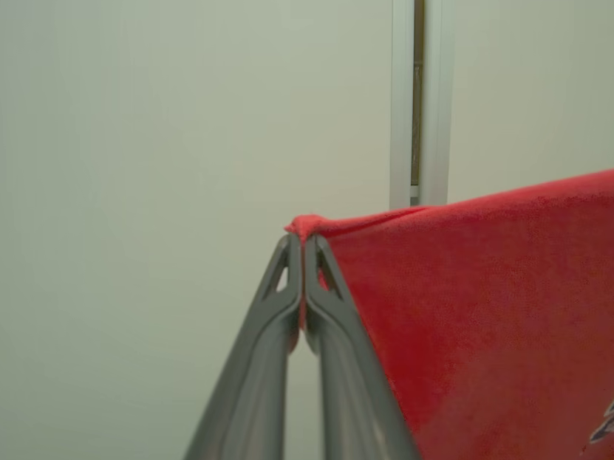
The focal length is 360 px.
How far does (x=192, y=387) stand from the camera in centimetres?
49.4

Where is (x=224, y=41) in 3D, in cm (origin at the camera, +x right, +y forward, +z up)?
(-10.5, 45.3, 24.2)

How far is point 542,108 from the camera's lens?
52.4 centimetres

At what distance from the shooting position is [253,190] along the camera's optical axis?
470 millimetres

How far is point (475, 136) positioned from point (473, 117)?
27mm

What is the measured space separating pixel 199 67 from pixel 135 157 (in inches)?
5.55

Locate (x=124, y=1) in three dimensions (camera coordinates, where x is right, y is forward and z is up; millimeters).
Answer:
(-224, 422, 282)

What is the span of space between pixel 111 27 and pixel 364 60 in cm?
32.1

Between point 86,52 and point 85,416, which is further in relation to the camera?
point 85,416

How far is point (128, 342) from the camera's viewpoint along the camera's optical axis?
0.473m

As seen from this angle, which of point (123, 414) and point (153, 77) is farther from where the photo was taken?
point (123, 414)

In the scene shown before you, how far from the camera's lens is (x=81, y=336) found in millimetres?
461

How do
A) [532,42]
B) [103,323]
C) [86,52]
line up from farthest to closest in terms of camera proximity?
[532,42], [103,323], [86,52]

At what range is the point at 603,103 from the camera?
1.747ft

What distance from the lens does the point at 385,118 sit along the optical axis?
1.614 feet

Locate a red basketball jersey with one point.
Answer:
(519, 303)

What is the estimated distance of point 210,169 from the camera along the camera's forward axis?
0.460 metres

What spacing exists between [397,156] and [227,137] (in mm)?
231
